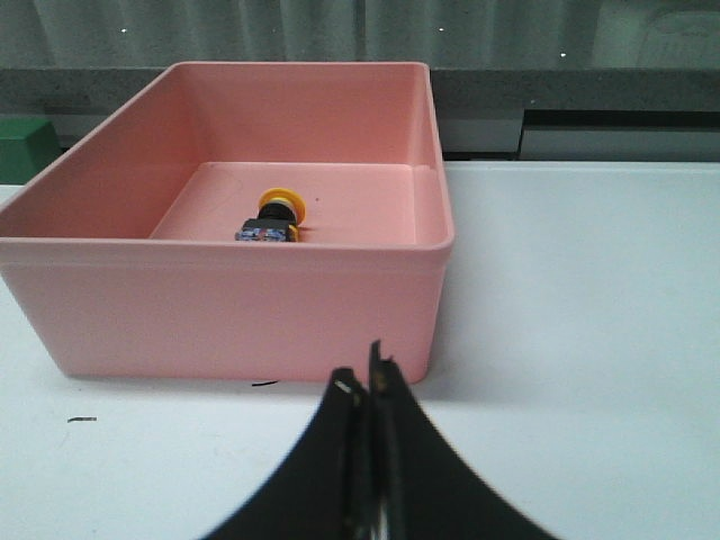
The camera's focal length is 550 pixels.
quick q: the button located at x=271, y=219 under 70 cm from the cam? Reply YES or NO.
=> YES.
How far into the scene is point x=635, y=326, counting from the camera in cm?
=> Estimated at 36.1 cm.
Find which of point x=681, y=363 and point x=574, y=230 lies farther from the camera.
=> That's point x=574, y=230.
Depth check: which is nearer the camera, point x=386, y=98 or point x=556, y=315?
=> Point x=556, y=315 sits closer.
Of the two, point x=378, y=393 and point x=587, y=276, which one is farther back?
=> The farther one is point x=587, y=276.
